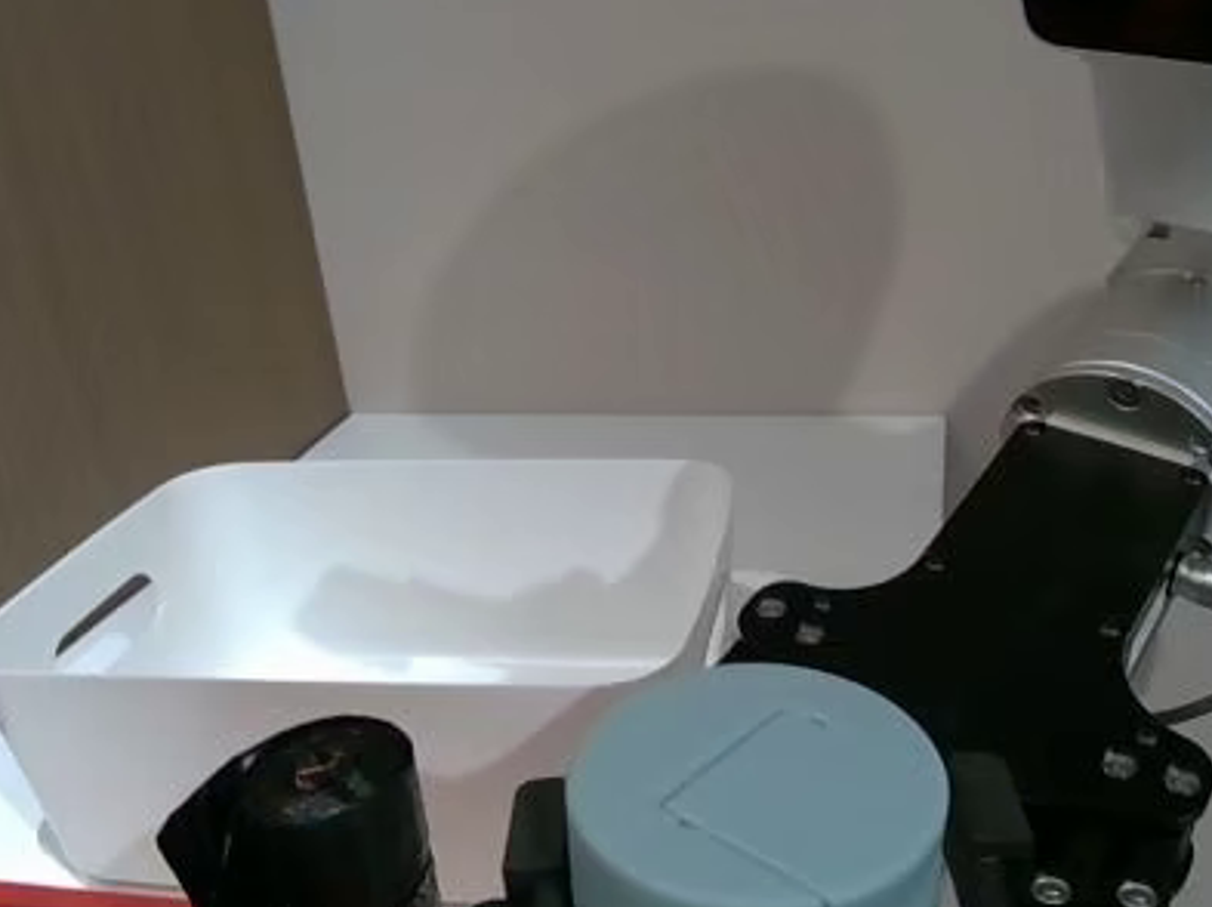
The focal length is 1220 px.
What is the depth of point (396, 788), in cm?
31.1
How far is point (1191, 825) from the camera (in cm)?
19.4
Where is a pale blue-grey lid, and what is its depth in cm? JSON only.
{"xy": [754, 806], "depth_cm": 15.6}
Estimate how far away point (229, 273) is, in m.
0.849
